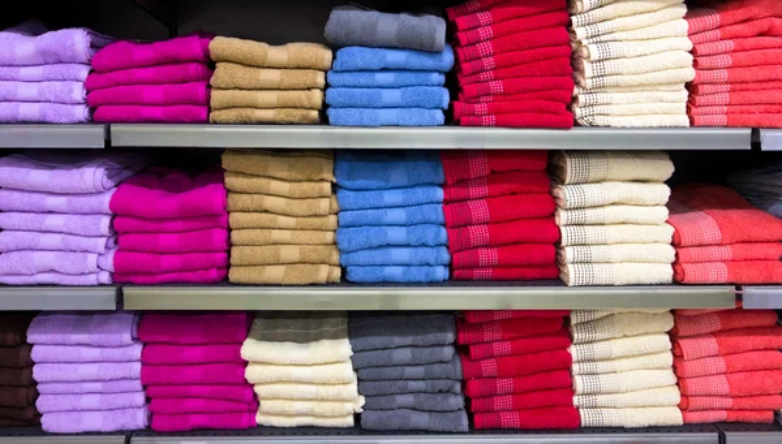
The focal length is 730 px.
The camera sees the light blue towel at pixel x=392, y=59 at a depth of 180.5 centimetres.
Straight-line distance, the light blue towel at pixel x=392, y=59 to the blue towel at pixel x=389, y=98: 9.6 centimetres.
